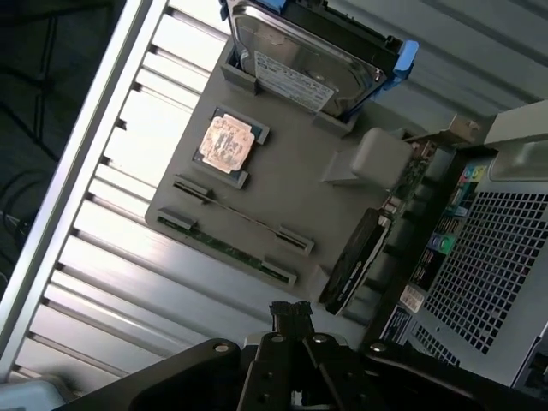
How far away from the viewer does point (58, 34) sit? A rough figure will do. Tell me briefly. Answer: 108 centimetres or so.
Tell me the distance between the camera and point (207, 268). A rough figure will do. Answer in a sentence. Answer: I'd estimate 35 centimetres.
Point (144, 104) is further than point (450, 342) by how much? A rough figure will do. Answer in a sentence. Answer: The gap is 9 centimetres.
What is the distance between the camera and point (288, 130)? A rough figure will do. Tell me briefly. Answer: Depth: 33 centimetres.
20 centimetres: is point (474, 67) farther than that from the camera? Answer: yes
